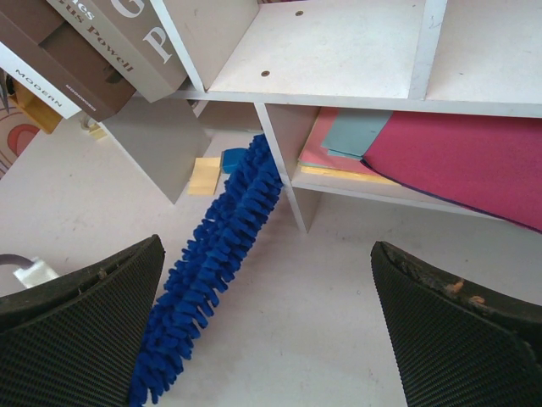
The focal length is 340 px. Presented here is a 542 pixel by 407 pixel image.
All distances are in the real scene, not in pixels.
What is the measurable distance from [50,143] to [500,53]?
2.924 ft

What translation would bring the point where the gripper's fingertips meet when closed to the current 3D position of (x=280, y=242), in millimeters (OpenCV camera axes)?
(17, 34, 338)

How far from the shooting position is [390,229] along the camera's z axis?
45.5cm

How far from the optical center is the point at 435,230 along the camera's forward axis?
1.434 feet

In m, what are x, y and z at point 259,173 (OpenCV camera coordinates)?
(-0.012, -0.039, 0.388)

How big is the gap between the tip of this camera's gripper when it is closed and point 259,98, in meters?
0.18

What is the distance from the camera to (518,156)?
31.3cm

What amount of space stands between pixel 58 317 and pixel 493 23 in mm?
330

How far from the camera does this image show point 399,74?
25.3 cm

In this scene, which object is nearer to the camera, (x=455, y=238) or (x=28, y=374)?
(x=28, y=374)

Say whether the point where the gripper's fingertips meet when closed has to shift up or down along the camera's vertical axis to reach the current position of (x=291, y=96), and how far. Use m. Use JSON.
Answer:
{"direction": "up", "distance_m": 0.109}

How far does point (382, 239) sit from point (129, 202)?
444mm

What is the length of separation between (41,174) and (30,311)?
0.81 meters

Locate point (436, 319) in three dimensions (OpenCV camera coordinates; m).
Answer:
(0.047, 0.031, 0.093)

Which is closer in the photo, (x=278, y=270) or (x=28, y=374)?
(x=28, y=374)

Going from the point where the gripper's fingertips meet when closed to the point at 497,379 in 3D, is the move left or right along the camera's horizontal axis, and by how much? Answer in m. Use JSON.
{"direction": "right", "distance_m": 0.049}

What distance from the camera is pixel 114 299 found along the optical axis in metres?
0.10

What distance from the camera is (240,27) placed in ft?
1.10

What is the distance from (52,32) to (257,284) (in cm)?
35.0

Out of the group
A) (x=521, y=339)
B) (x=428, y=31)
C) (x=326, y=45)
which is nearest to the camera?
(x=521, y=339)

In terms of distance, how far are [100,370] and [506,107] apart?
10.27 inches

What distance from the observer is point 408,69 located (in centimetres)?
25.3

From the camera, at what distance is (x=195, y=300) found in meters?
0.35

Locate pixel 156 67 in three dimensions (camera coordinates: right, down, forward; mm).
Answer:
(-95, -116, 278)

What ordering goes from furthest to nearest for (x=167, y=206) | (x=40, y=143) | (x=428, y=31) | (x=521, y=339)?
(x=40, y=143)
(x=167, y=206)
(x=428, y=31)
(x=521, y=339)

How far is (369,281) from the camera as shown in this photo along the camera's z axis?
1.388 ft

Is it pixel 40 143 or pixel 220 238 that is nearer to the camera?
pixel 220 238
